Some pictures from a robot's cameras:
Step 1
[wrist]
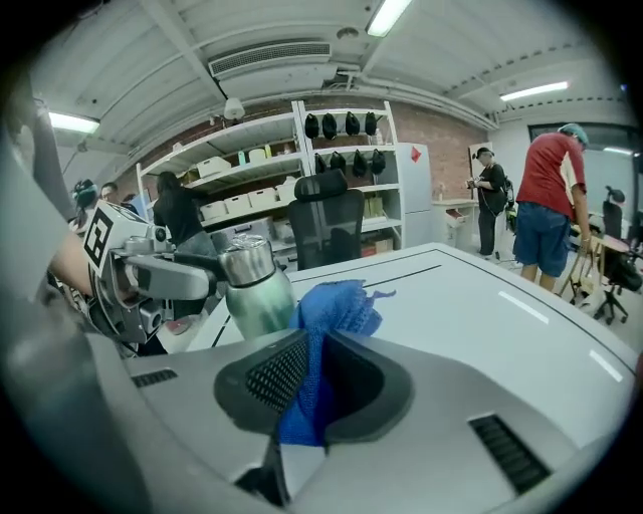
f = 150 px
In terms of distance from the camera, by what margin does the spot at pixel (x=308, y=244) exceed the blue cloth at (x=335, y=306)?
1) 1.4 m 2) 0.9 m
2
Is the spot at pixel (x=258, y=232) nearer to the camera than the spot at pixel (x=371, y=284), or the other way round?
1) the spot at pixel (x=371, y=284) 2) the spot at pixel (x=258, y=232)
1
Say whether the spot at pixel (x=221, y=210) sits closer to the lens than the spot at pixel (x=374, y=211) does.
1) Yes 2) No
1
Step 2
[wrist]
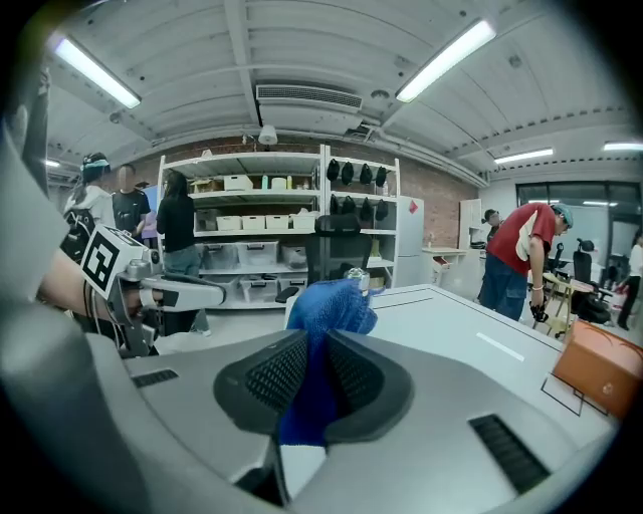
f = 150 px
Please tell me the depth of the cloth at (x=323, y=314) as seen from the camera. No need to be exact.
0.1 m
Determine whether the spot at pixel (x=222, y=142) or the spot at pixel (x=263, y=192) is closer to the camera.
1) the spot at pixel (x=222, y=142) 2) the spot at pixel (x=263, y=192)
2
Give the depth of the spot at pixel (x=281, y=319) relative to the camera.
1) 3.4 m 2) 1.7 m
2
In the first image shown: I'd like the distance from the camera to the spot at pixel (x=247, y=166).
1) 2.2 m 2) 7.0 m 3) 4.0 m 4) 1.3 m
4
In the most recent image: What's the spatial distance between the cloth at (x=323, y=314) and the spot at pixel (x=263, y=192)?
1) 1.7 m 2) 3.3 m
1
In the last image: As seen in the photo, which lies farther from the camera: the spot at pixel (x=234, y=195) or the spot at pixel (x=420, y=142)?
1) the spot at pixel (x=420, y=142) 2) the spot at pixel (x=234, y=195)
1
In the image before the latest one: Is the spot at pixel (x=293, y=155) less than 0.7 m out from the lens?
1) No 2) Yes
1
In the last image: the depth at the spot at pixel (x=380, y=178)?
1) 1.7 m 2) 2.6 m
1
